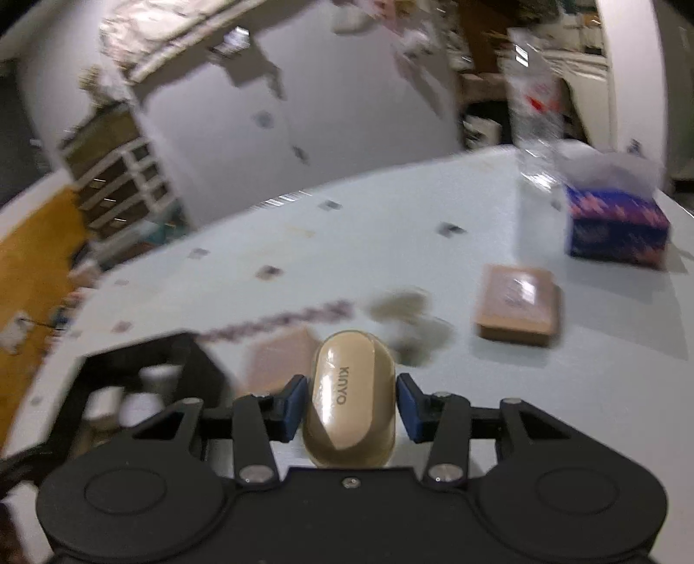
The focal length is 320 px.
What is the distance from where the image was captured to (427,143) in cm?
102.7

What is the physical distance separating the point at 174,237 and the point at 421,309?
115.6cm

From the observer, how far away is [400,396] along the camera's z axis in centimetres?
11.9

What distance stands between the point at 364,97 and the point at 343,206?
2.288 feet

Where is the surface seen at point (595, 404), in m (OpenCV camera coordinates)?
(0.160, 0.069, 0.162)

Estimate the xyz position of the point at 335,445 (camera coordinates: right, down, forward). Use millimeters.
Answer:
(-7, 51, 105)

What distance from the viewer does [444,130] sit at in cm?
99.5

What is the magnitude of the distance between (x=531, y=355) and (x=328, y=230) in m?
0.32

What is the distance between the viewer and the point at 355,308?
0.999ft

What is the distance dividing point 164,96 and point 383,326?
1.22 meters

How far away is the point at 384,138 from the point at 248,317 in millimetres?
925

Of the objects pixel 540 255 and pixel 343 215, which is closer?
pixel 540 255

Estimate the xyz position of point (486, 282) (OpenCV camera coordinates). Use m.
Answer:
(0.112, -0.016, 0.256)

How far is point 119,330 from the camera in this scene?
425 mm

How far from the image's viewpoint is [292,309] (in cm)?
33.3

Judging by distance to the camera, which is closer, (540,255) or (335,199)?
(540,255)

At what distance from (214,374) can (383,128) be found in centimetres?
101.6

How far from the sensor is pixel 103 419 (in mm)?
249

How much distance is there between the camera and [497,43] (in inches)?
80.49

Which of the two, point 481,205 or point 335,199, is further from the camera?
point 335,199

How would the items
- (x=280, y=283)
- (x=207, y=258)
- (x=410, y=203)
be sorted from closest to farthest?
(x=280, y=283), (x=410, y=203), (x=207, y=258)

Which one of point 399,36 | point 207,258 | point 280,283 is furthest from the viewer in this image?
point 399,36

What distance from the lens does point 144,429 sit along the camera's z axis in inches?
2.66
